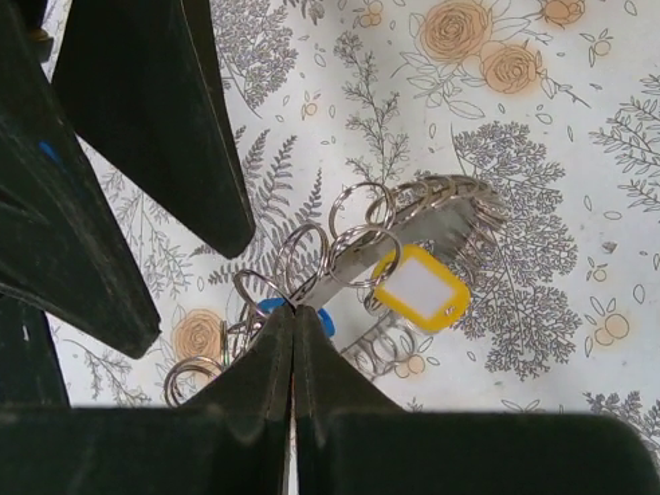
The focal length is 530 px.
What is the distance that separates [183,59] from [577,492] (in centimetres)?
12.9

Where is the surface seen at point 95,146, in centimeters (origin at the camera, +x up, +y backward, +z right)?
(3.0, -15.3, -7.0)

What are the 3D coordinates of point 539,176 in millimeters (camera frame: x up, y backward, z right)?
(36, -274, 106)

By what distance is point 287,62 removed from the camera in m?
0.34

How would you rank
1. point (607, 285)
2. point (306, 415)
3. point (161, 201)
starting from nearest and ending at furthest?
point (306, 415) → point (161, 201) → point (607, 285)

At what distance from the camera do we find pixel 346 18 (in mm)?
327

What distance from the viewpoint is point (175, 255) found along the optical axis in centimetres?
34.3

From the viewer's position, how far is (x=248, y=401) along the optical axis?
0.08 meters

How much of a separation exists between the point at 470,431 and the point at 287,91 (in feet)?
1.05

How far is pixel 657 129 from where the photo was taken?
259 mm

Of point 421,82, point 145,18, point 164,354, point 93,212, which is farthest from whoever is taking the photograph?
point 164,354

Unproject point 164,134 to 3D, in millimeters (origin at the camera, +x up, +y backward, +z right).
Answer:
(31, -144, -46)

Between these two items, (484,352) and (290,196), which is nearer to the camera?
(484,352)

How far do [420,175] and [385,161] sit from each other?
2.2 centimetres

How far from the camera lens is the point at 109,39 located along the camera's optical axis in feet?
0.45

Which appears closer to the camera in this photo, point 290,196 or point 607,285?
point 607,285

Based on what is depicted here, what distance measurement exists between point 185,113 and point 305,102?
197 mm

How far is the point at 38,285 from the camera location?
0.11 m

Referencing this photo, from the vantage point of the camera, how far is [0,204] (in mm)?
101

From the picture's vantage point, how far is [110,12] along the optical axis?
0.13 meters

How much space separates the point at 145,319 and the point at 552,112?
24.1 centimetres

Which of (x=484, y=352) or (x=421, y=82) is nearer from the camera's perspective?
(x=484, y=352)

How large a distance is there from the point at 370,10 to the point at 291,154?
10.0 cm
